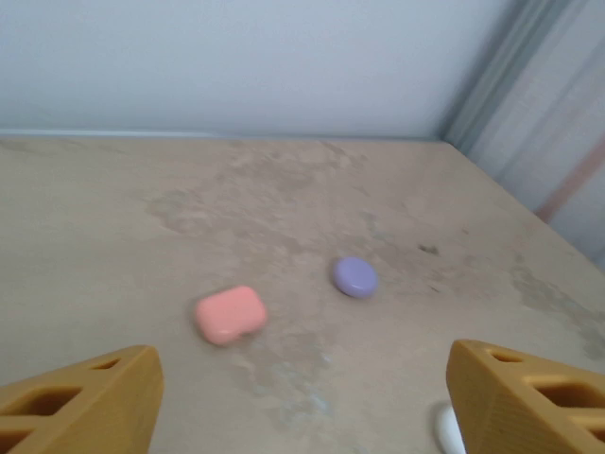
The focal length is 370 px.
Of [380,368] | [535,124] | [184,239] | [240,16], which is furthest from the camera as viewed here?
[535,124]

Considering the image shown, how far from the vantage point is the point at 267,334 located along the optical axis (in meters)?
0.34

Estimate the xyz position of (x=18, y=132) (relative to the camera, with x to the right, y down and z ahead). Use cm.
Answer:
(-33.9, -11.1, 44.1)

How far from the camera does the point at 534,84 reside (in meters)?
0.72

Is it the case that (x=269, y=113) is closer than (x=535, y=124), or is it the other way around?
(x=269, y=113)

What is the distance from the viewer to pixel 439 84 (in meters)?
0.81

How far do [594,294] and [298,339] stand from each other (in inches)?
18.92

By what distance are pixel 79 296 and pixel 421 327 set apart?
13.06 inches

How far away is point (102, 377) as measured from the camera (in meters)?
0.07

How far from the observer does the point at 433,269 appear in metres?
0.47

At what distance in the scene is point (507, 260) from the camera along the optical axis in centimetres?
54.0

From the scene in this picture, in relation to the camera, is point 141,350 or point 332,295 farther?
point 332,295

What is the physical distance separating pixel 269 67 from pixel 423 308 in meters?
0.46

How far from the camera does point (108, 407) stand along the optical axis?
0.07 metres

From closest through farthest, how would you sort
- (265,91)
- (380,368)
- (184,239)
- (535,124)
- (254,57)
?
(380,368), (184,239), (254,57), (265,91), (535,124)

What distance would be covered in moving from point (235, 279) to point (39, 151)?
0.28 metres

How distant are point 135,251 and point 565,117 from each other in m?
0.77

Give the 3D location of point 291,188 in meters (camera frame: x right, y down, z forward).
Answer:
(-0.010, -0.050, 0.517)

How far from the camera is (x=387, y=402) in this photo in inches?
12.55

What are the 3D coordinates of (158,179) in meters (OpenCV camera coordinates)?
(-0.172, -0.056, 0.451)

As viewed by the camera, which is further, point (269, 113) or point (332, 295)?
point (269, 113)

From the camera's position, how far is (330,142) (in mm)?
659

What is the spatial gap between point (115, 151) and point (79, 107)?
5.57 inches
